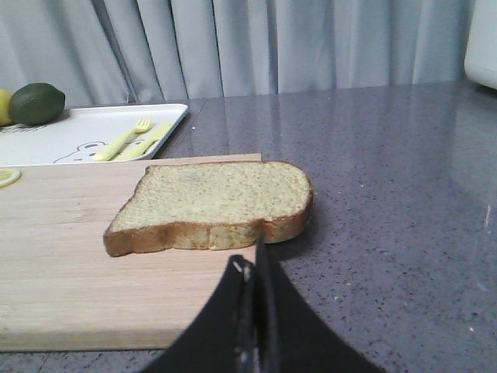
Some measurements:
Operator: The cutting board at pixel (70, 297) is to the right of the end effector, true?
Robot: No.
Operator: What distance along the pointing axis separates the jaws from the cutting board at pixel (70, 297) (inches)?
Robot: 3.4 inches.
